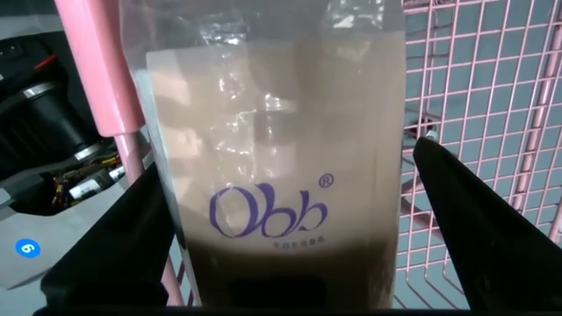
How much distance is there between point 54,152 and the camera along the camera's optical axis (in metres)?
0.595

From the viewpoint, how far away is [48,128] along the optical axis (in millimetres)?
582

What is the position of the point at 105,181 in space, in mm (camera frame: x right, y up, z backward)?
(-406, -47, -692)

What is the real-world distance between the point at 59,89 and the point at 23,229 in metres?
0.318

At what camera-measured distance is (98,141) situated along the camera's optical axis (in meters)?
0.635

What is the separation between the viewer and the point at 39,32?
0.509 meters

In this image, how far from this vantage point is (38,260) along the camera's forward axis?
65.6cm

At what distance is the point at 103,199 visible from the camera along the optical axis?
0.621 metres

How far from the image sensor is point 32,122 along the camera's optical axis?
1.865 ft

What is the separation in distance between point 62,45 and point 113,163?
28.6 centimetres

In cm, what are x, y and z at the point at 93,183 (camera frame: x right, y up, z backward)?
(-43.3, -5.0, -68.9)

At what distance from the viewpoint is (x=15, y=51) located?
0.532 metres

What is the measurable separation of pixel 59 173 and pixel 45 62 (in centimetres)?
29.2

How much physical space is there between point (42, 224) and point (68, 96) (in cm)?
29.0

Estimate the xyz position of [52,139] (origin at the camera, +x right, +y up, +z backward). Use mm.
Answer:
(-455, 47, -589)

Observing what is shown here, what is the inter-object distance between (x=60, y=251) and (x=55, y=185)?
159mm

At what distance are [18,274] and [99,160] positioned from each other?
0.307 meters

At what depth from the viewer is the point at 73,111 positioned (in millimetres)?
585
